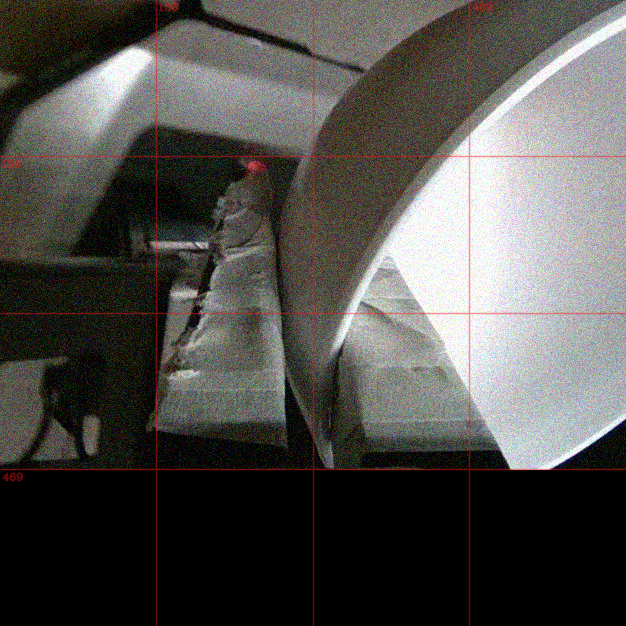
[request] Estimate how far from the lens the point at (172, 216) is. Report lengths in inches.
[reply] The point at (172, 216) sits about 22.0 inches away.
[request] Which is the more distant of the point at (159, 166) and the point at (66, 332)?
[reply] My answer is the point at (159, 166).
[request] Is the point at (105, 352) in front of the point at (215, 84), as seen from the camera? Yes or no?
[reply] Yes.
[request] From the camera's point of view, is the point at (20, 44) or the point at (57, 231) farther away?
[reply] The point at (20, 44) is the more distant one.
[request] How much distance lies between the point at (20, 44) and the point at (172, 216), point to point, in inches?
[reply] It comes to 9.9 inches.
